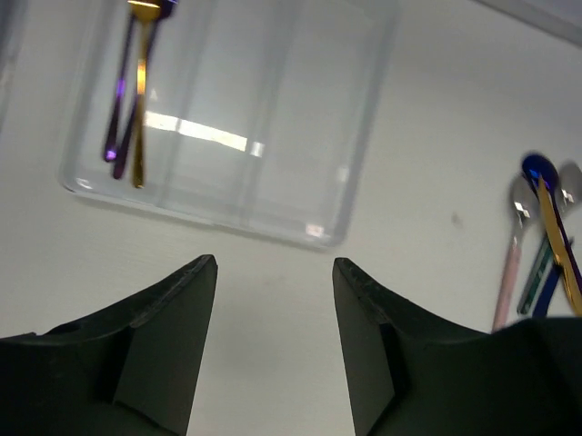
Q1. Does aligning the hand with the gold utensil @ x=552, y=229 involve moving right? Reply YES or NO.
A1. YES.

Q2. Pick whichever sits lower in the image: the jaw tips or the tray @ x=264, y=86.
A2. In the image, the jaw tips appear lower than the tray @ x=264, y=86.

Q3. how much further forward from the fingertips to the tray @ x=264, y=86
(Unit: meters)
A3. Roughly 0.258 m ahead of the tips.

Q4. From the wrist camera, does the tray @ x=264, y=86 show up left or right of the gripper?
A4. left

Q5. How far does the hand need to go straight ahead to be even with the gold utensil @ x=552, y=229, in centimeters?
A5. About 19.3 cm along the axis.

